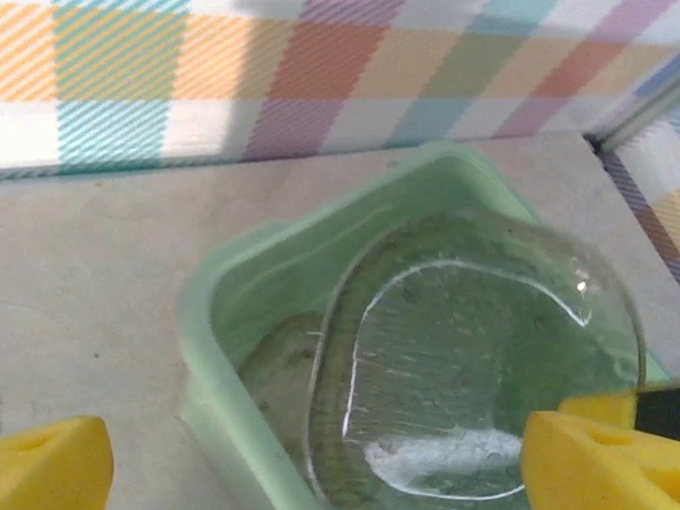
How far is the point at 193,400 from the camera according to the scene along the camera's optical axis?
357mm

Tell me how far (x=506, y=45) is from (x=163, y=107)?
1.138 feet

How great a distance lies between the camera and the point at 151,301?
1.412ft

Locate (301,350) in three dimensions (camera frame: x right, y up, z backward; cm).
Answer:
(-3.3, -8.1, -45.4)

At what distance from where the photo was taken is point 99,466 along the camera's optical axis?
3.47 inches

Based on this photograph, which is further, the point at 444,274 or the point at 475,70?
the point at 475,70

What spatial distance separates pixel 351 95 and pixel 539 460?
471 millimetres

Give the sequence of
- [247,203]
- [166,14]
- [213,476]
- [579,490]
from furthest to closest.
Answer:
[247,203]
[213,476]
[166,14]
[579,490]

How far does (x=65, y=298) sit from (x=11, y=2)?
0.698 feet

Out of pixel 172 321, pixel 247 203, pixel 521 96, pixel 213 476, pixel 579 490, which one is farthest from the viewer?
pixel 521 96

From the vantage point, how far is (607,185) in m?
0.777

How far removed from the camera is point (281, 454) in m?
0.229

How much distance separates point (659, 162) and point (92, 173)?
0.778 m

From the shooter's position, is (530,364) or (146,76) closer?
(530,364)

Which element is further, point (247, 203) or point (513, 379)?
point (247, 203)

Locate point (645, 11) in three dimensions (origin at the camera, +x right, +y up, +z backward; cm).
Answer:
(32.9, 26.3, -57.8)

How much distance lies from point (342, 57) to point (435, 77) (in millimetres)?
126

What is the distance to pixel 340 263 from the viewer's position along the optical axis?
1.409 feet

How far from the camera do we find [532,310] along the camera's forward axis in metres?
0.237

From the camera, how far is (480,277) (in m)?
0.235

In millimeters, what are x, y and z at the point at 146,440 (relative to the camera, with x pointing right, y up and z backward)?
(-142, -136, -383)

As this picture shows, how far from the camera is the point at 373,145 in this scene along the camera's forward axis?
2.036ft

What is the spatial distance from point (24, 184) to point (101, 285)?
113 mm
